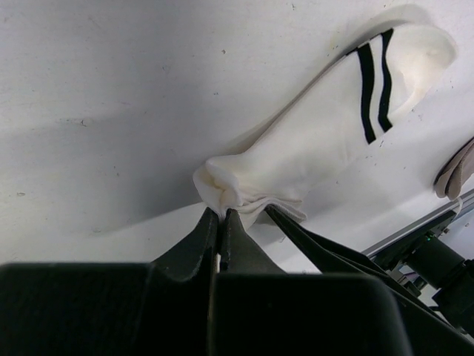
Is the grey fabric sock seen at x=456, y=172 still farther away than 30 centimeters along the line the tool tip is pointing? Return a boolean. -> False
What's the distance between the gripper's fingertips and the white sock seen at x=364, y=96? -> 10.8 centimeters.
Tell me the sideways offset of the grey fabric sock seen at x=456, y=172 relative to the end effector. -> Right: 26.3 centimeters.
